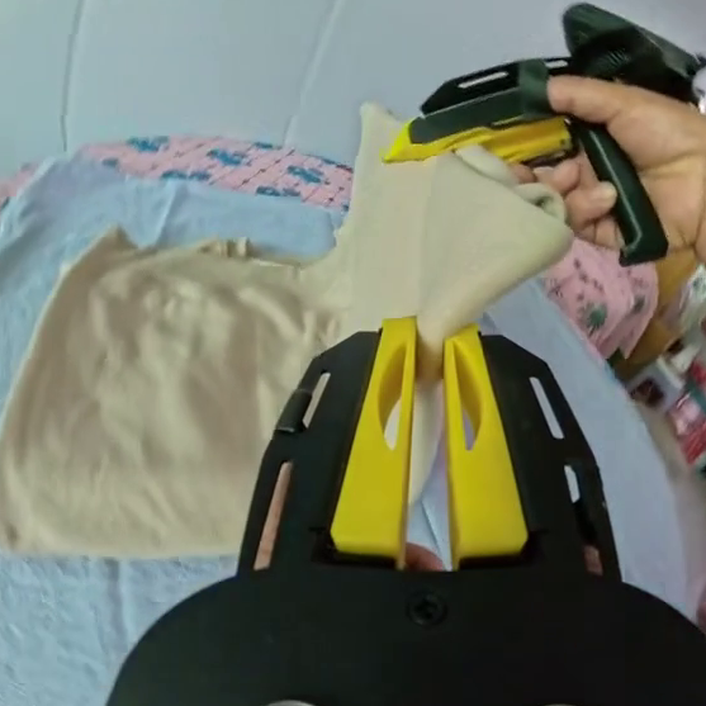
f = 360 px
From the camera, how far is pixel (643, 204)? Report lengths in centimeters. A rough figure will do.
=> From the lens, pixel (643, 204) is about 13 cm away.
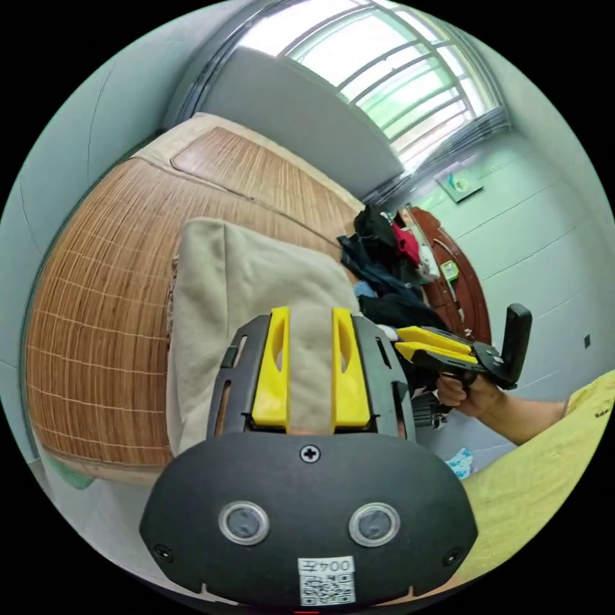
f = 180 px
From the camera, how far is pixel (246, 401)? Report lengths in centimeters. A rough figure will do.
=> From the lens, pixel (246, 401) is about 6 cm away.
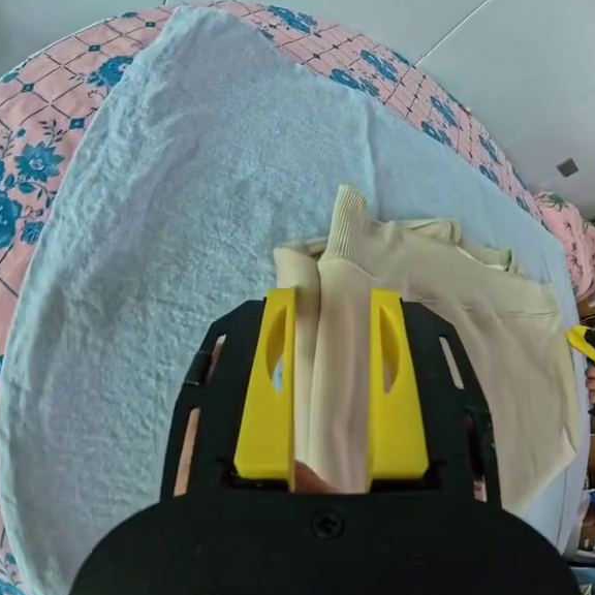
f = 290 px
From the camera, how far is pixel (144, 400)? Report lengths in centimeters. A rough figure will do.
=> From the lens, pixel (144, 400) is about 17 cm away.
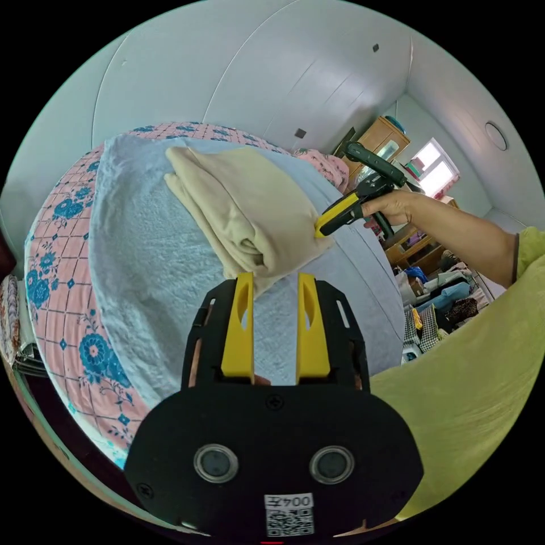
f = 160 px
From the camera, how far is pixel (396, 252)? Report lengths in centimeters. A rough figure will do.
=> From the lens, pixel (396, 252) is about 281 cm away.
